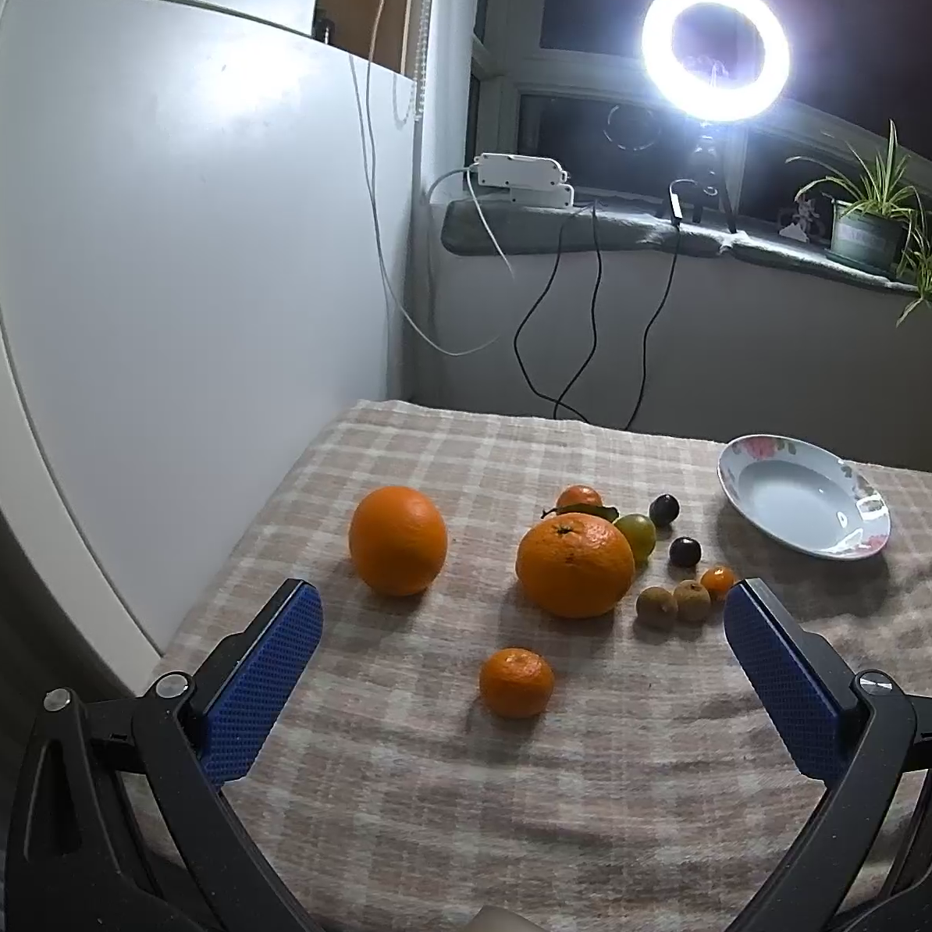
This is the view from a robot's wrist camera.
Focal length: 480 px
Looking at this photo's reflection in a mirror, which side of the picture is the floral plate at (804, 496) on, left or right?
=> left
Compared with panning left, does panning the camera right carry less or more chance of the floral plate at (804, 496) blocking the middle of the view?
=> more
